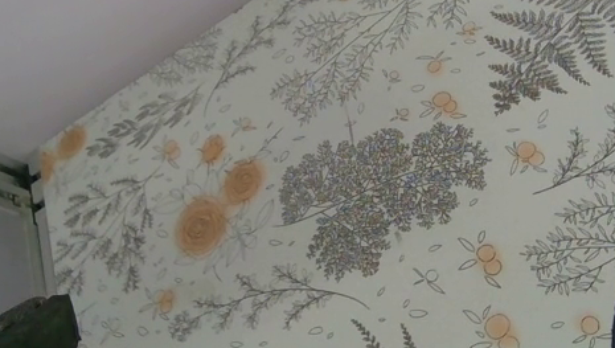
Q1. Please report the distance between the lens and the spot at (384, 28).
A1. 37.9cm

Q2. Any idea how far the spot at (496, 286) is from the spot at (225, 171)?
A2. 19.2cm

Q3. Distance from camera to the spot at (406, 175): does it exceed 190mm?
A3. Yes

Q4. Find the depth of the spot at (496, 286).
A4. 29.6cm

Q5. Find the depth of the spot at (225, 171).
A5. 39.6cm

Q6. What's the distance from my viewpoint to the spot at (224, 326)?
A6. 35.6cm

